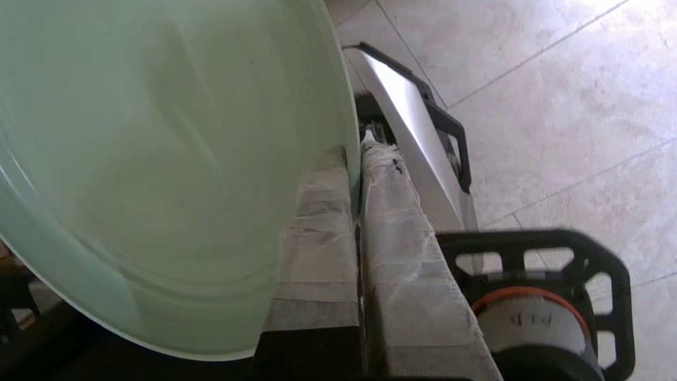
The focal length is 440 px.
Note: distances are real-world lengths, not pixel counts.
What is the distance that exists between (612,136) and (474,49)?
38.3 centimetres

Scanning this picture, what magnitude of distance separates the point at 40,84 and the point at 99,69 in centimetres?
2.8

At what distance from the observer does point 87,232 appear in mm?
205

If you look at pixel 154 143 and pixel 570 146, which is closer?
pixel 154 143

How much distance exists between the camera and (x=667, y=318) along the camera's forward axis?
1203 mm

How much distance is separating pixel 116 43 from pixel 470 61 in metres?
0.99

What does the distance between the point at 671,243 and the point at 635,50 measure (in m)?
0.50

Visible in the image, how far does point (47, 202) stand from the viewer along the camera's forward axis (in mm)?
200

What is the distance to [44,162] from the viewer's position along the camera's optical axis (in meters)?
0.20

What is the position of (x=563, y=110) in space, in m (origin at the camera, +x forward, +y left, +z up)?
(1.043, -0.527, 0.190)

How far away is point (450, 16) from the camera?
3.322ft

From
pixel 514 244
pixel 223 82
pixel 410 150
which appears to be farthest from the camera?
pixel 410 150

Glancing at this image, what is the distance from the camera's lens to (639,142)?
1036 mm

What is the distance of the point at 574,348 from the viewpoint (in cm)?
27.1

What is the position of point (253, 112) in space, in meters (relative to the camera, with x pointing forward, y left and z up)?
(0.174, 0.034, 0.032)

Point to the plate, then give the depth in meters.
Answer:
(118, 138), 0.197 meters

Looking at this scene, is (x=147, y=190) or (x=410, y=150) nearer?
(x=147, y=190)

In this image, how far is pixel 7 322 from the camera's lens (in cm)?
53.1
